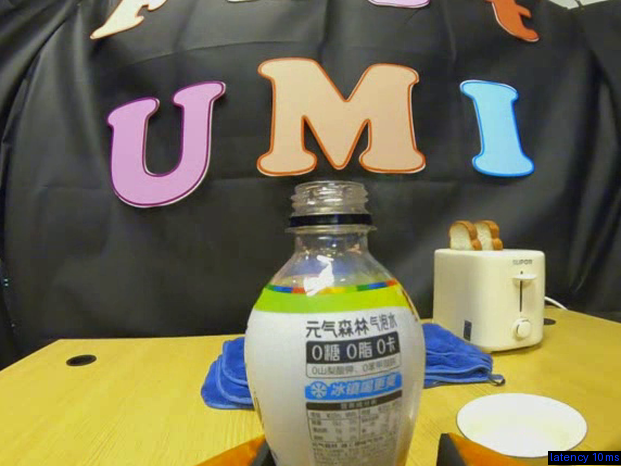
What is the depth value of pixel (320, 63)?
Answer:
72.4 cm
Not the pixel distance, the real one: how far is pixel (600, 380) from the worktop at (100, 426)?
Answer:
55.1 cm
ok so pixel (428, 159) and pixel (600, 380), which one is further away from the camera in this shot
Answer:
pixel (428, 159)
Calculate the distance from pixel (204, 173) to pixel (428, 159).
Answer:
48.5 cm
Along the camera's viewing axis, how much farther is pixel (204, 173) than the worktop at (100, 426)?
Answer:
41.9 cm
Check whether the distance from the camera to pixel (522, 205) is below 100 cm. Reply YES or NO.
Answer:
YES
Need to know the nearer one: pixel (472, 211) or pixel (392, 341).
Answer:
pixel (392, 341)
